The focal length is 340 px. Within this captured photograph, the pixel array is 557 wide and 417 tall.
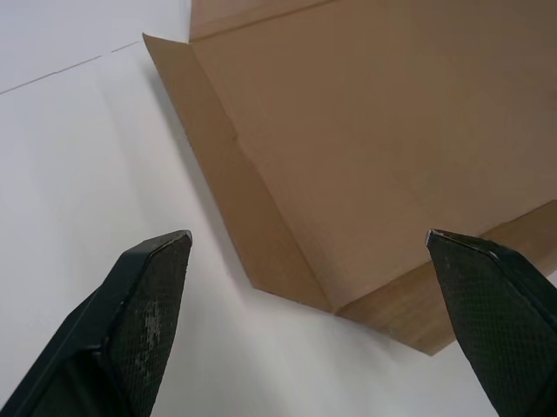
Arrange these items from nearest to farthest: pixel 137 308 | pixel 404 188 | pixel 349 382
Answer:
pixel 137 308 → pixel 349 382 → pixel 404 188

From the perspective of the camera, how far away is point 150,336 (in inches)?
2.71

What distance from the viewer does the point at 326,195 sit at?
0.175 meters

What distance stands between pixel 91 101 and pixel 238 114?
0.319 ft

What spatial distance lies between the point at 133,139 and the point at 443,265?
0.586 ft

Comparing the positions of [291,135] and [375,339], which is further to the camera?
[291,135]

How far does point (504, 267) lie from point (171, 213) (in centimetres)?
14.9

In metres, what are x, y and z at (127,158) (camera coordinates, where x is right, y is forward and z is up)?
(-0.087, 0.194, 0.028)

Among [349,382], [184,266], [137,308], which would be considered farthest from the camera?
[349,382]

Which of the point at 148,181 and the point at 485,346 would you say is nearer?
the point at 485,346

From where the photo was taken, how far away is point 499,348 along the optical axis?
6.9 centimetres

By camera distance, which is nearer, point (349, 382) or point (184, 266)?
point (184, 266)

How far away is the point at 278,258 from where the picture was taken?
5.80 inches

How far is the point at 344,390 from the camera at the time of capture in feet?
0.454

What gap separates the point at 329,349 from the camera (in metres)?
0.146

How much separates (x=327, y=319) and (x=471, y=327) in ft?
0.263

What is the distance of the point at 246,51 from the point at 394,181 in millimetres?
127

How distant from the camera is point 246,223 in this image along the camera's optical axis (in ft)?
0.490

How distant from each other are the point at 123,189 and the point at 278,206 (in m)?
0.085

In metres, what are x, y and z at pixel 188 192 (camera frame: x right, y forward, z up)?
(-0.049, 0.185, 0.009)

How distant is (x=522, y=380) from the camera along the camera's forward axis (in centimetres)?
6.3

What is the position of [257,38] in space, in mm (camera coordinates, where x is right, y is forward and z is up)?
(-15, 228, 113)

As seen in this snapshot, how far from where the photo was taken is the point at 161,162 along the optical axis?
19.4 centimetres
